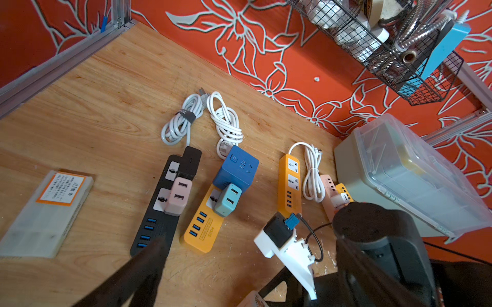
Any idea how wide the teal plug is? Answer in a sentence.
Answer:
I'd put it at 3.1cm.
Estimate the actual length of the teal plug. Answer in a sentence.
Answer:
It measures roughly 5.4cm.
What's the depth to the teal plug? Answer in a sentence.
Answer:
That's 28.2cm.
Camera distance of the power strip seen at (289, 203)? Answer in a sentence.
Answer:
I'd say 39.7cm.
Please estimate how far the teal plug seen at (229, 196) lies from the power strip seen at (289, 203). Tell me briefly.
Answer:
17.6cm or so.
